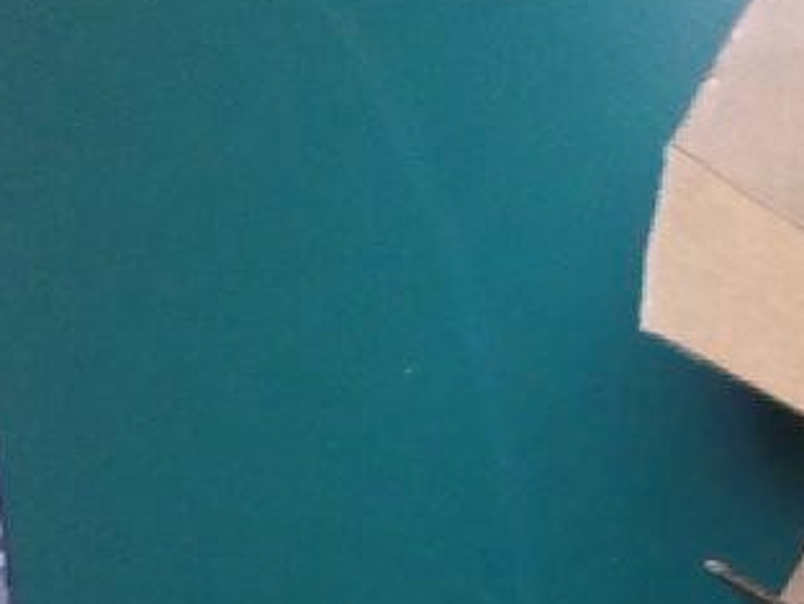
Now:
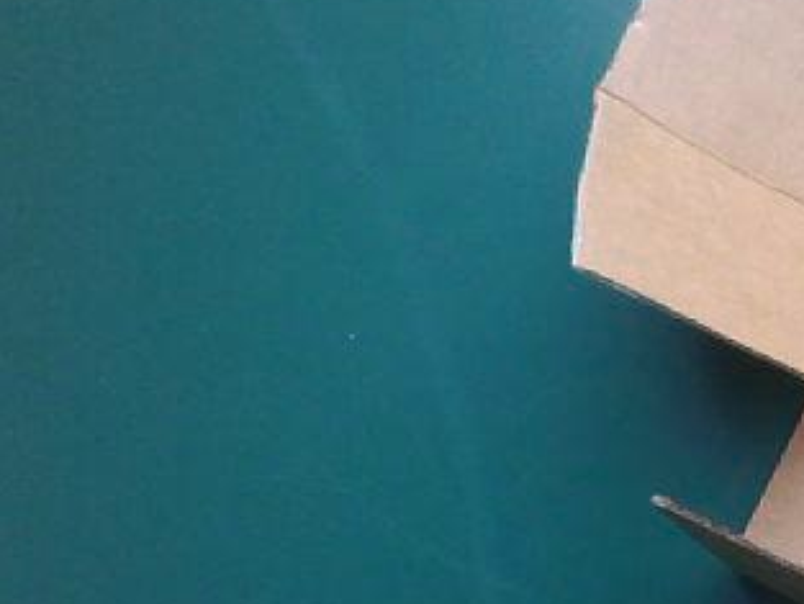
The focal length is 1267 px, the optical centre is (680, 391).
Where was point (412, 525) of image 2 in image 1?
[465, 551]
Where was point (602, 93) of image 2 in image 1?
[674, 150]
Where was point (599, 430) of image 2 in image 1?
[652, 470]
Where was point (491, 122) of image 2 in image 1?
[561, 160]
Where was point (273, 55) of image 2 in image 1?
[351, 82]
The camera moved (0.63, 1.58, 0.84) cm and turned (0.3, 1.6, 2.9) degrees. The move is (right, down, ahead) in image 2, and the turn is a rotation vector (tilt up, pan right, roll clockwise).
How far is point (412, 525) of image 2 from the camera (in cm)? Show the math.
Match in image 1: (465, 551)
Lens distortion: small
With the camera's turn undone = (465, 551) rotated by (-0.3, -1.6, -2.9) degrees = (437, 570)
Disparity in y = 570 − 525 = 45 px
Pixels from centre = 570 − 391 = 179 px
Depth = (focal length × move down − pixels from centre × move ahead) ÷ disparity = (1267 × 1.58 − 179 × 0.84) ÷ 45 = (2001.86 − 150.36) ÷ 45 = 1851.5 ÷ 45 = 41.1 cm
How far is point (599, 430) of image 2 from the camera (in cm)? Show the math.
Match in image 1: (652, 470)
Lens distortion: small
With the camera's turn undone = (652, 470) rotated by (-0.3, -1.6, -2.9) degrees = (621, 479)
Disparity in y = 479 − 430 = 49 px
Pixels from centre = 479 − 391 = 88 px
Depth = (focal length × move down − pixels from centre × move ahead) ÷ disparity = (1267 × 1.58 − 88 × 0.84) ÷ 49 = (2001.86 − 73.92) ÷ 49 = 1927.94 ÷ 49 = 39.3 cm
